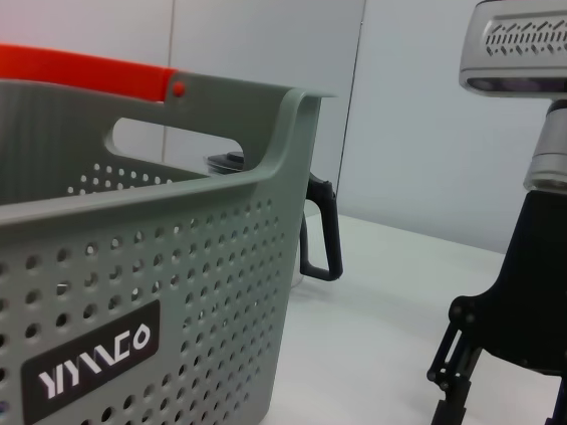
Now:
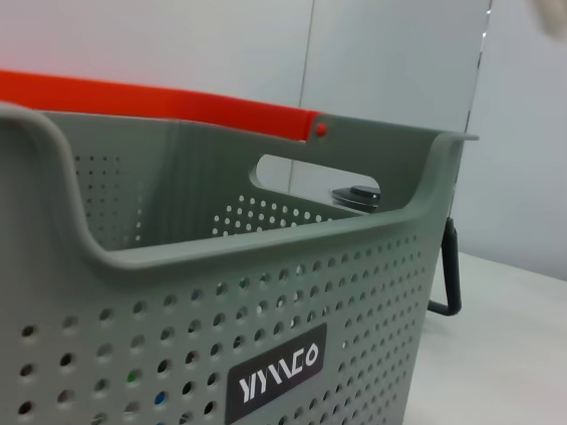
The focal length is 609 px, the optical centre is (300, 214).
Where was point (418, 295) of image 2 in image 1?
[279, 263]
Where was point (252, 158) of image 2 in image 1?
[106, 122]
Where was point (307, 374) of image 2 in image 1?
[137, 358]
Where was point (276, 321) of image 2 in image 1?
[86, 302]
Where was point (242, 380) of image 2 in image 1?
[43, 373]
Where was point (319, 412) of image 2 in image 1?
[158, 398]
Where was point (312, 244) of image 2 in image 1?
[128, 212]
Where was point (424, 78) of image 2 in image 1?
[307, 41]
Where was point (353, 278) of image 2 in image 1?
[193, 248]
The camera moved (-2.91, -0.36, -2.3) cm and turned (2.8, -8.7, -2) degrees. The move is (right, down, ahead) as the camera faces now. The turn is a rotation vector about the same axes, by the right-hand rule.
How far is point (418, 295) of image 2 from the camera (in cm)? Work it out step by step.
Same point in image 1: (279, 263)
Lens distortion: small
With the camera's turn undone = (279, 263) rotated by (-2.8, 8.7, 2) degrees = (370, 294)
Parallax in x = 370 − 418 = -48 px
Pixels from centre = 370 − 300 = 70 px
Depth = (focal length × move right − pixels from centre × move ahead) ÷ parallax = (609 × (-2.91) − 70 × (-2.3)) ÷ (-48) = (-1772.19 − (-161)) ÷ (-48) = -1611.19 ÷ (-48) = 33.6 cm
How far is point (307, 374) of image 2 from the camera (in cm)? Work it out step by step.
Same point in image 1: (137, 358)
Lens distortion: small
With the camera's turn undone = (137, 358) rotated by (-2.8, 8.7, 2) degrees = (226, 381)
Parallax in x = 226 − 307 = -81 px
Pixels from centre = 226 − 300 = -74 px
Depth = (focal length × move right − pixels from centre × move ahead) ÷ parallax = (609 × (-2.91) − (-74) × (-2.3)) ÷ (-81) = (-1772.19 − 170.2) ÷ (-81) = -1942.39 ÷ (-81) = 24.0 cm
